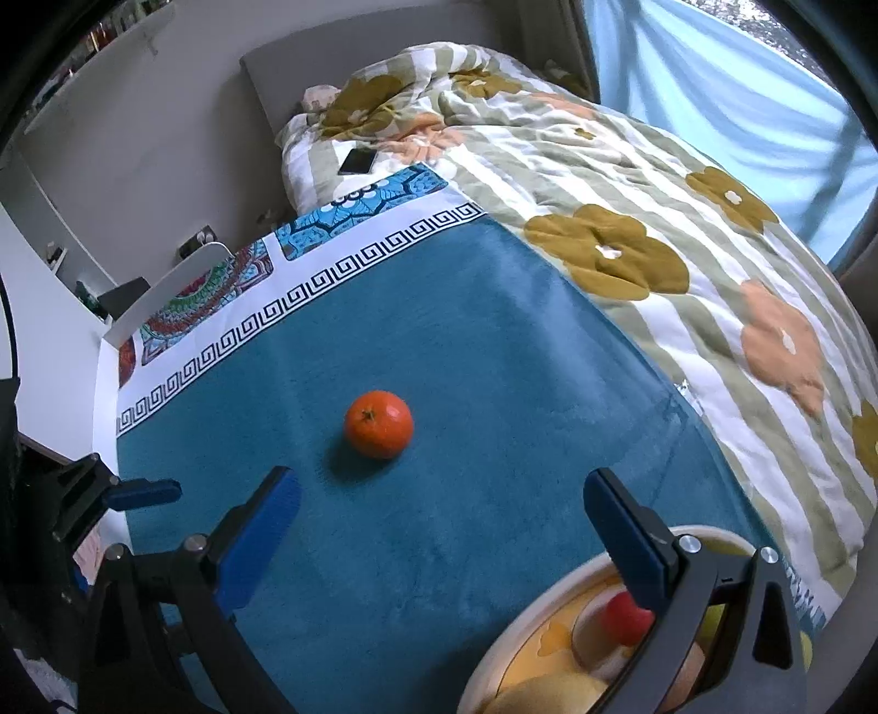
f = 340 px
[request] If a depth map placed the phone at x=358, y=161 at the distance where the tangerine at x=378, y=424 really is, would the mapped distance for the phone at x=358, y=161 be too high or too low?
[reply] too low
[request] To make the tangerine at x=378, y=424 as far from the camera as the phone at x=358, y=161, which way would the tangerine at x=378, y=424 need to move, away from the camera or toward the camera?
[reply] away from the camera
